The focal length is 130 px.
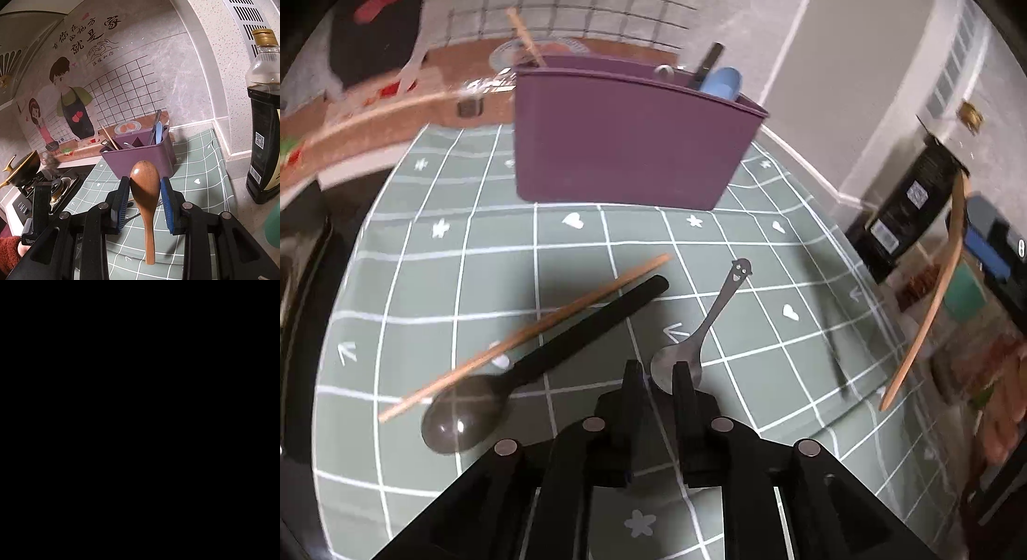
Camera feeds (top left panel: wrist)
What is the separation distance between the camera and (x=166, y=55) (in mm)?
327

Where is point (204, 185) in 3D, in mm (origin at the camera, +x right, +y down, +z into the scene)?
(136, 94, 243)

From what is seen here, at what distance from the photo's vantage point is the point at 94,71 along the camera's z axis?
0.418 m

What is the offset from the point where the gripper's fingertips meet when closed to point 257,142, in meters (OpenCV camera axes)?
(0.155, -0.042, 0.001)

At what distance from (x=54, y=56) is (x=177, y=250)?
0.770 metres

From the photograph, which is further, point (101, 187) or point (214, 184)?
point (101, 187)

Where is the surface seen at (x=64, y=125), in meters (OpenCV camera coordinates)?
(-0.397, -0.081, 0.609)

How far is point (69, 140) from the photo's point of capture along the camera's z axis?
25.74 inches

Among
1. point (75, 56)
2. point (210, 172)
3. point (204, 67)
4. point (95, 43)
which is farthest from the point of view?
point (75, 56)

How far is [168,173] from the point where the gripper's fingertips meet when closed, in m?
0.190

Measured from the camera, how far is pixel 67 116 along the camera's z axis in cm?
57.3

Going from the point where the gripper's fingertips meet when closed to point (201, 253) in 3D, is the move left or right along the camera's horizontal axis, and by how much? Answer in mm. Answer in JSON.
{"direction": "right", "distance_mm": 20}

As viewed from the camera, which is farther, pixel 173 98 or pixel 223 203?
pixel 173 98

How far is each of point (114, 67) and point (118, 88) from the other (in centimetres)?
7.7

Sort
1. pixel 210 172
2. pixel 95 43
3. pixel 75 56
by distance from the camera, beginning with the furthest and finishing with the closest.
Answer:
pixel 75 56 → pixel 95 43 → pixel 210 172

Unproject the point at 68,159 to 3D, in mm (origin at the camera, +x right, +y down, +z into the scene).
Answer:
(-445, 115, 725)

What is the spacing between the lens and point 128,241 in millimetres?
193

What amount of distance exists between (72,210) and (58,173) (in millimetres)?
411

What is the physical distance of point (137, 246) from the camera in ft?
0.585

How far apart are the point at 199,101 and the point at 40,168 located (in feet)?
4.109

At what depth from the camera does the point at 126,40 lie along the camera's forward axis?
1.087 feet

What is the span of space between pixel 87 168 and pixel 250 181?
559mm

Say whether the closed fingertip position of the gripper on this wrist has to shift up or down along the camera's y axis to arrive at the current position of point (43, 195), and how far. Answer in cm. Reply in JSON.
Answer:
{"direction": "down", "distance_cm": 3.5}

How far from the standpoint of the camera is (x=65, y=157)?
0.730 m

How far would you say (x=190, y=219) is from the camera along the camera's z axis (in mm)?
62

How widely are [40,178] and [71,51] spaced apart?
737 millimetres

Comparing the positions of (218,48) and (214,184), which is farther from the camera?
(214,184)
